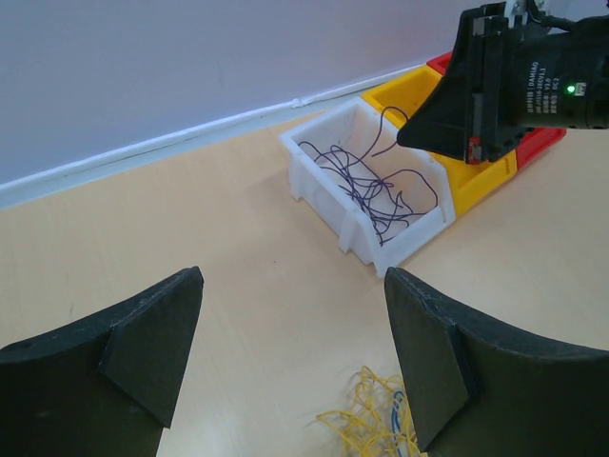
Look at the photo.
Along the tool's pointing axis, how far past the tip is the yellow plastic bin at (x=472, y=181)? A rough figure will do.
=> 9 inches
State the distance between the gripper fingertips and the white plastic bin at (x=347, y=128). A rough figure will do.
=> 14 inches
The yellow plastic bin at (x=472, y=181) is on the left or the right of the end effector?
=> right
